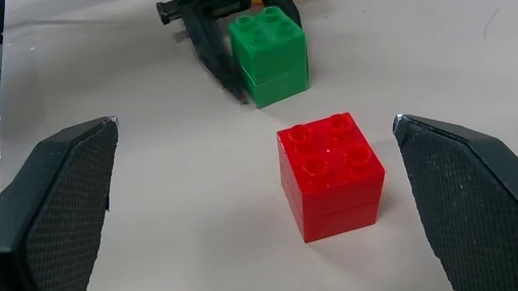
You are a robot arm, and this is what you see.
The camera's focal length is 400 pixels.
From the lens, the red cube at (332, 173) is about 0.136 m away.
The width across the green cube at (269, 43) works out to 0.038 m.
